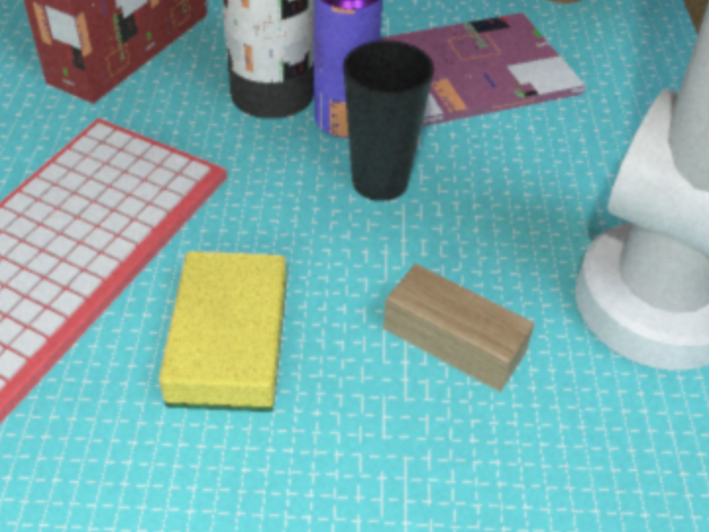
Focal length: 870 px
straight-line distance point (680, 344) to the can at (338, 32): 33 centimeters
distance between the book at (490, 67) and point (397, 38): 9 centimeters
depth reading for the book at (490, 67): 79 centimeters
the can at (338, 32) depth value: 65 centimeters
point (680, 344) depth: 57 centimeters
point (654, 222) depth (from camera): 53 centimeters
